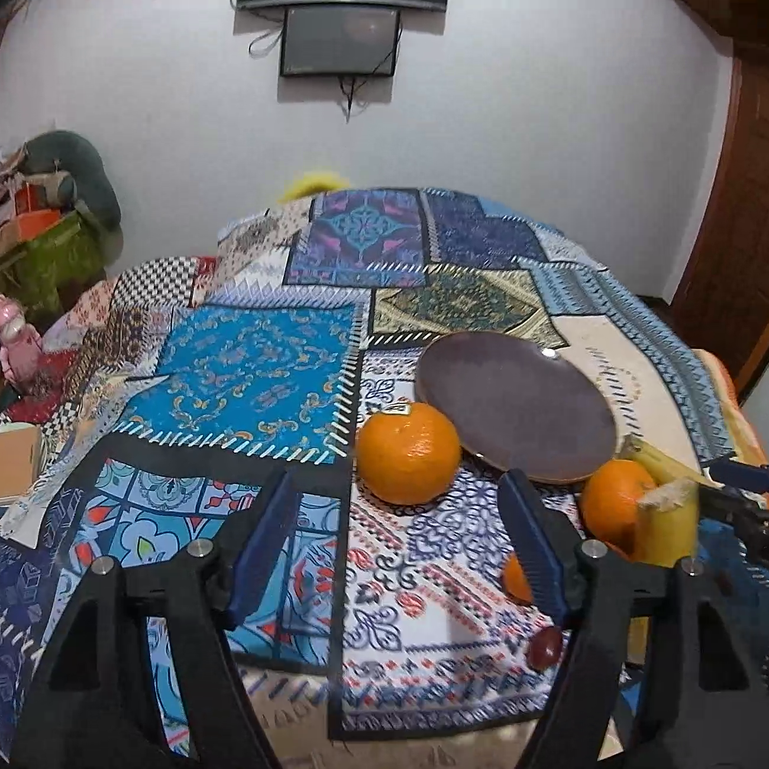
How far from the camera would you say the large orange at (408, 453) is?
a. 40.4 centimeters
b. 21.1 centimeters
b. 21.1 centimeters
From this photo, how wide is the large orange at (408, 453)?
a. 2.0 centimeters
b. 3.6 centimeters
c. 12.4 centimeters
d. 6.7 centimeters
d. 6.7 centimeters
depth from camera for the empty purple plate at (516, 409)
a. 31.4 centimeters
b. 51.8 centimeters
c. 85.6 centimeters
a. 31.4 centimeters
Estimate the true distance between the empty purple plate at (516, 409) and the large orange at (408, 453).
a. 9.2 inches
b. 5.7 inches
b. 5.7 inches
